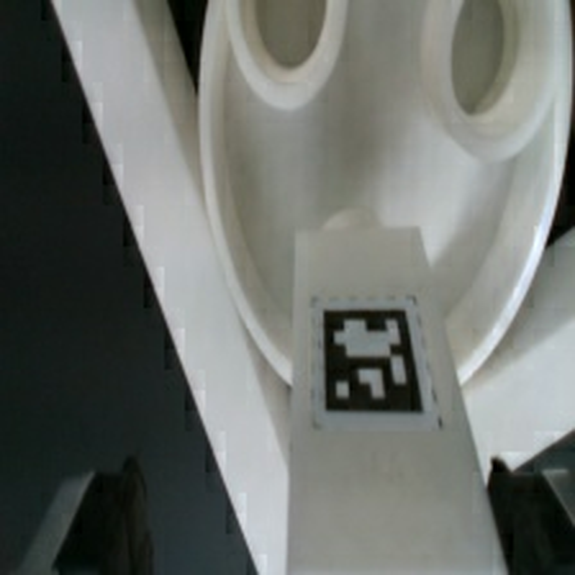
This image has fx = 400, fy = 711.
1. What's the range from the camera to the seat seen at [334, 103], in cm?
13.5cm
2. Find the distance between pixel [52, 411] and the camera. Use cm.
17.0cm
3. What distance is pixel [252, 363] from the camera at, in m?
0.131m
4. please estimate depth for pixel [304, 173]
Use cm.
14.1cm
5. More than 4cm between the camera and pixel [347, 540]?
yep
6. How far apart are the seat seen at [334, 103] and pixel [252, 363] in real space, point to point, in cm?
5.5cm
